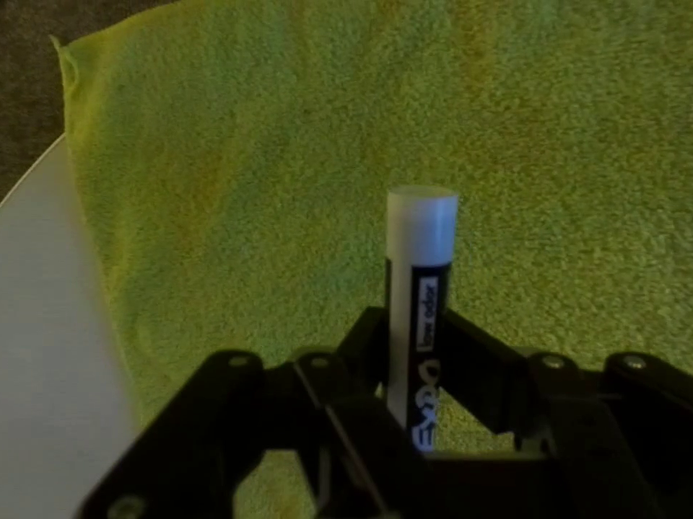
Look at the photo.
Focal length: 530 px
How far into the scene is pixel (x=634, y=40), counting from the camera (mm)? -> 171 millimeters
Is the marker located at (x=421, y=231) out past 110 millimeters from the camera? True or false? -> true
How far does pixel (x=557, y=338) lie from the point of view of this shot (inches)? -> 8.2 inches
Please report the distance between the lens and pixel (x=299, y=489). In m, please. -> 0.274 meters
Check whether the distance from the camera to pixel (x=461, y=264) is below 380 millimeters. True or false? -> true
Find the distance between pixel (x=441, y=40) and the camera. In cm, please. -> 18.9 centimeters
